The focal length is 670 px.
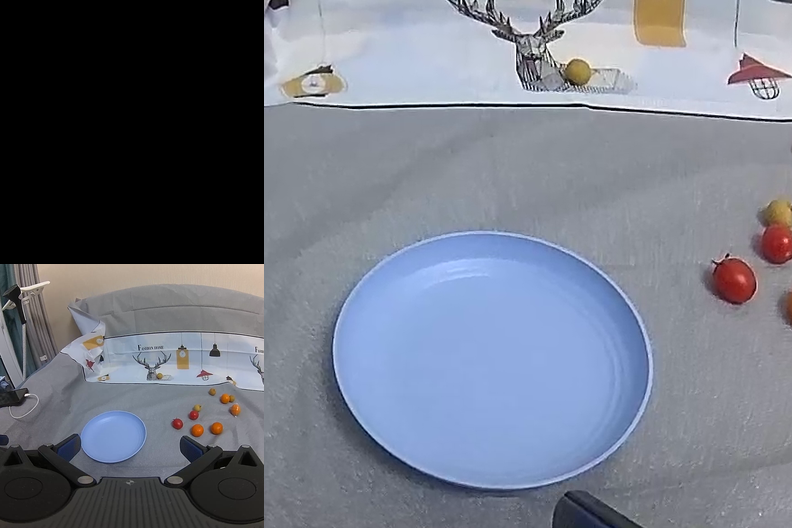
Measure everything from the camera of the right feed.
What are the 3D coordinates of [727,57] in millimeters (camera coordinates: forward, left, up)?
(723, -238, 234)

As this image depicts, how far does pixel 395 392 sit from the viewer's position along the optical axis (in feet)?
1.27

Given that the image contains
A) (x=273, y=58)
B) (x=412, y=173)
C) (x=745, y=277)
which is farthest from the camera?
(x=273, y=58)

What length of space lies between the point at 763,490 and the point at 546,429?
0.14 meters

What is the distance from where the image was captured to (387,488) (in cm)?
34.8

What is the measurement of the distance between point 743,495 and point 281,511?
0.27 metres

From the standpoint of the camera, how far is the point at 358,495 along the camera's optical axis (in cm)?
34.3

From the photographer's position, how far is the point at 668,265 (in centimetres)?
50.5

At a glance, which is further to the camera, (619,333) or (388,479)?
(619,333)

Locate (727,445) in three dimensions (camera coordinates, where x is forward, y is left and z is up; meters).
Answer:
(0.396, -0.129, -0.107)

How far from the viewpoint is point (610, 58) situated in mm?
707

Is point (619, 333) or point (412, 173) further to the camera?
point (412, 173)

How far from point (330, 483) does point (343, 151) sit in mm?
309

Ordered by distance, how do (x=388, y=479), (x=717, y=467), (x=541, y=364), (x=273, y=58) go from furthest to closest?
(x=273, y=58)
(x=541, y=364)
(x=717, y=467)
(x=388, y=479)

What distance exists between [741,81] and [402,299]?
1.549 feet

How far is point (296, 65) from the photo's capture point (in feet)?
2.13

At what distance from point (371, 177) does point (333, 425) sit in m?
0.23

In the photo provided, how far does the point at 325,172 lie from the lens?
535mm

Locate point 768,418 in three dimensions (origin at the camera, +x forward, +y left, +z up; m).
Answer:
(0.414, -0.163, -0.094)

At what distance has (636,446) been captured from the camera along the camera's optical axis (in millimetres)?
390

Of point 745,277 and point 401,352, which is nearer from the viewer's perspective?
point 401,352

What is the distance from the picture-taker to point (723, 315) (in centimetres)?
47.5

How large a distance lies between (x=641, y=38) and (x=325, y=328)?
505 mm
